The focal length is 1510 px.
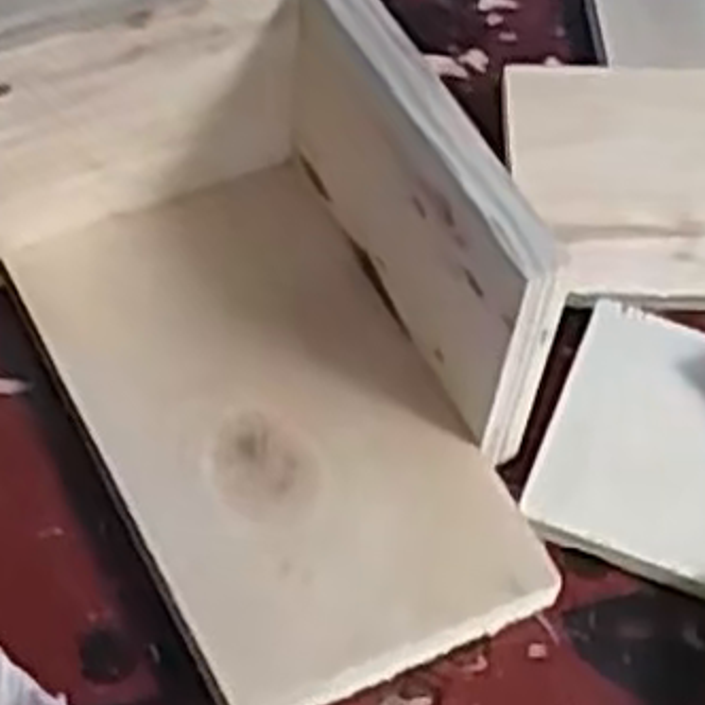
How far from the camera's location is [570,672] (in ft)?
1.407

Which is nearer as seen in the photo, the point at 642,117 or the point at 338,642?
the point at 338,642

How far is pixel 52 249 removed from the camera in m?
0.472

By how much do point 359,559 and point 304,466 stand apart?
0.126ft

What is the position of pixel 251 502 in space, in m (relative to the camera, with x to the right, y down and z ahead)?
(-0.029, 0.043, 0.433)

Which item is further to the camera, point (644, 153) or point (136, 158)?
point (644, 153)

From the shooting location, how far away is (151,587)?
1.381 ft

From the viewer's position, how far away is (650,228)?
51.0 centimetres

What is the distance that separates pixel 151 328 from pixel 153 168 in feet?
0.166

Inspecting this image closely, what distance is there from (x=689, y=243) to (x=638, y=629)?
0.452 feet

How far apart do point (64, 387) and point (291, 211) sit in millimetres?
96

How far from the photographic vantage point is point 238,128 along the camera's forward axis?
48.2 cm

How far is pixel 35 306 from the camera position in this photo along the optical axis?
1.527ft

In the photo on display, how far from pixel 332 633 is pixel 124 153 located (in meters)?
0.163

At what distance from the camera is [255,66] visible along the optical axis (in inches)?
18.42

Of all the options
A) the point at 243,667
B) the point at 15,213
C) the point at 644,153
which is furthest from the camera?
the point at 644,153

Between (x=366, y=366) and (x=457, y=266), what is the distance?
0.053 meters

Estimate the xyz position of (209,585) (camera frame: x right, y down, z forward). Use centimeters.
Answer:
(-3.9, 6.4, 41.0)

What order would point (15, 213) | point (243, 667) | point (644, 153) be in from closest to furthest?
point (243, 667) < point (15, 213) < point (644, 153)

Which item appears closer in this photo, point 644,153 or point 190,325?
point 190,325

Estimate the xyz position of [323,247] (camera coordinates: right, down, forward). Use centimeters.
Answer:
(-0.9, -3.3, 48.9)

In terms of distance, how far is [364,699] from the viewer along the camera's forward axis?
414 mm

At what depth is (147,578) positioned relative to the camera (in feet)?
1.392
